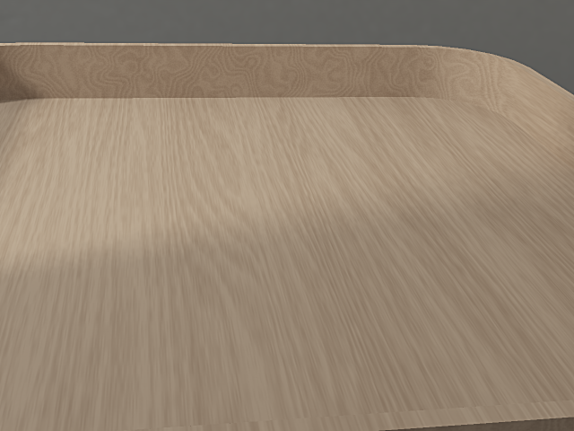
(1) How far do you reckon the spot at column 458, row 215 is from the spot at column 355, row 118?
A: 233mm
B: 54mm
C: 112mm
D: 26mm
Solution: C
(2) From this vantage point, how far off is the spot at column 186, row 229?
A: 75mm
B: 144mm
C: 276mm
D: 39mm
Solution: C
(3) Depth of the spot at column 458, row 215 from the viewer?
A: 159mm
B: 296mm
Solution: B
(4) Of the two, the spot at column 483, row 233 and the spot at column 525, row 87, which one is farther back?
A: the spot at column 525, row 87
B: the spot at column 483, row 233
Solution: A
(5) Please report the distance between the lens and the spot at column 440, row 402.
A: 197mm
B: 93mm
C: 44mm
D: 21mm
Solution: A
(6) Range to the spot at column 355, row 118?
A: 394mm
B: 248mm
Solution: A
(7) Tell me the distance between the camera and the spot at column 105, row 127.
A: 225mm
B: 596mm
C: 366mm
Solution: C
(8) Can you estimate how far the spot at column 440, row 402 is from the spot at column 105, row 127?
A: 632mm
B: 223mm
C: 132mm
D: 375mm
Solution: B
